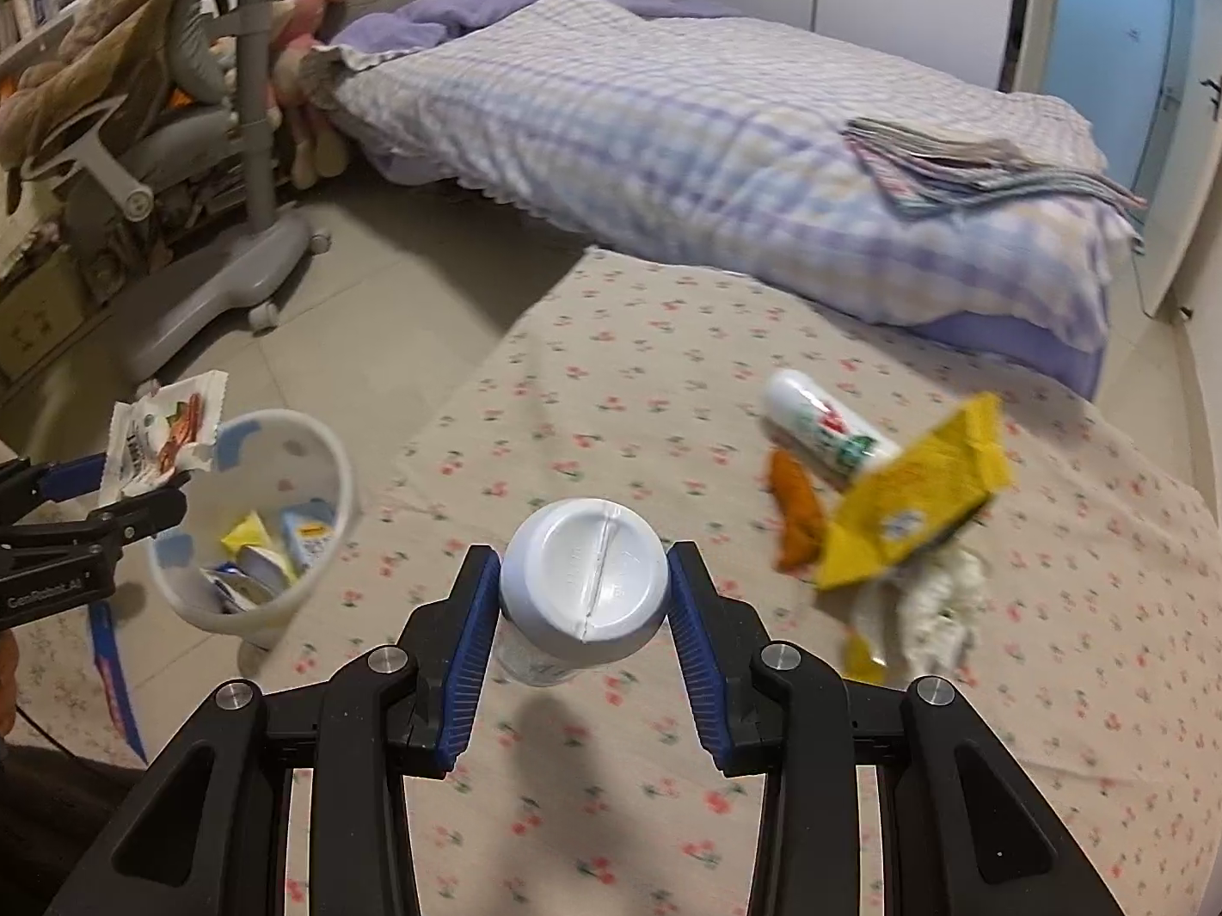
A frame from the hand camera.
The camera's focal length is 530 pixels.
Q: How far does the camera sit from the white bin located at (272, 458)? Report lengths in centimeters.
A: 41 centimeters
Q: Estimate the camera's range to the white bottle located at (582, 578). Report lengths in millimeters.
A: 104 millimeters
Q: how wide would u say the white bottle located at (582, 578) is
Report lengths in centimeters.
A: 3 centimeters
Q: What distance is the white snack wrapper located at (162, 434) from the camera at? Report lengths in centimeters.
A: 20 centimeters
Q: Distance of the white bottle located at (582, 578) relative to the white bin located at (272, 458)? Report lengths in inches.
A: 16 inches
